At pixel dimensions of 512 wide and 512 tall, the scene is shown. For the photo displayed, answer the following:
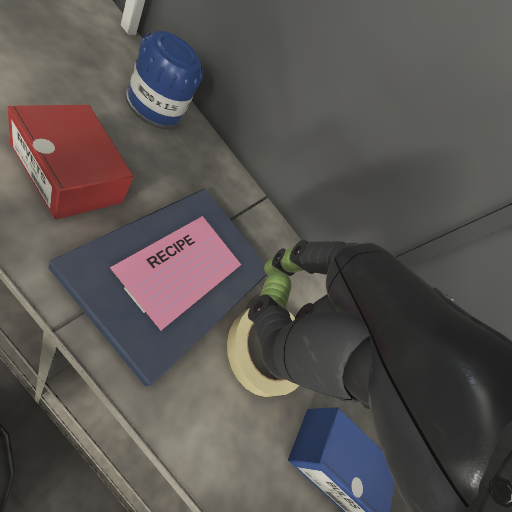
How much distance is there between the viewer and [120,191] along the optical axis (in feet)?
1.020

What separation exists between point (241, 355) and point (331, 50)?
1.153 feet

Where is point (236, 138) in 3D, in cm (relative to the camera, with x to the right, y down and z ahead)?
(-3.0, -18.2, 46.7)

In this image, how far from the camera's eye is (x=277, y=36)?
0.363 metres

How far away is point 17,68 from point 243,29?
0.266 meters

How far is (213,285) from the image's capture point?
1.102 feet

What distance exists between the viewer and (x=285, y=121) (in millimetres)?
409

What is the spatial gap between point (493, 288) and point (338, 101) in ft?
0.952

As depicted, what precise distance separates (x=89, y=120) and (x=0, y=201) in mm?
111

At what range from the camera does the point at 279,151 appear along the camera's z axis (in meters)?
0.435

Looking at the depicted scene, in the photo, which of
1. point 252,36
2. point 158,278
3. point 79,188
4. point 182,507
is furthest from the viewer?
point 182,507

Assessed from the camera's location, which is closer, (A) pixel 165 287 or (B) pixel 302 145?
(A) pixel 165 287

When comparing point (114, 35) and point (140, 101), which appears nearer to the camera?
point (140, 101)

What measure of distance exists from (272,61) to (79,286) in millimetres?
345

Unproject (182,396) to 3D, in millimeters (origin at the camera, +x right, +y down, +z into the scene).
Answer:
(-70, 134, 287)

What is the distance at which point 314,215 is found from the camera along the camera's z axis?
45.3cm

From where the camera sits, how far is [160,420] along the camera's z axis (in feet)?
0.883

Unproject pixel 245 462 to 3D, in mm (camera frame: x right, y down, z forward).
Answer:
(-10, 202, 294)

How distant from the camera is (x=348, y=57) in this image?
332 millimetres

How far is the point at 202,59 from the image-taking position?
0.435 metres

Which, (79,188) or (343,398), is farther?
(79,188)

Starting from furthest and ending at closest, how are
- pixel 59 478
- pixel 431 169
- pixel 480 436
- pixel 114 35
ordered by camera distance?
pixel 59 478, pixel 114 35, pixel 431 169, pixel 480 436

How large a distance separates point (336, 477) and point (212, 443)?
0.401 feet
